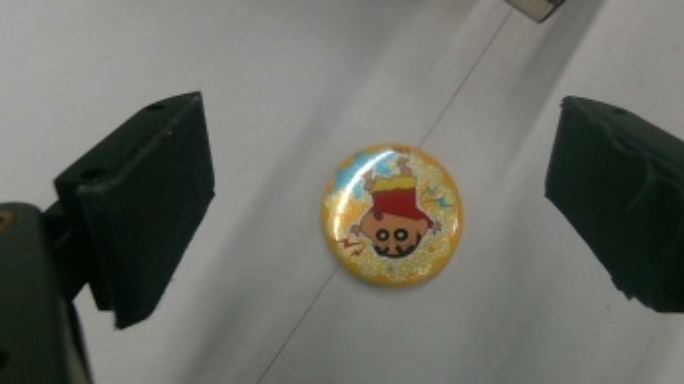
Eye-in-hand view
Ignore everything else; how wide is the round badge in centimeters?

4.2

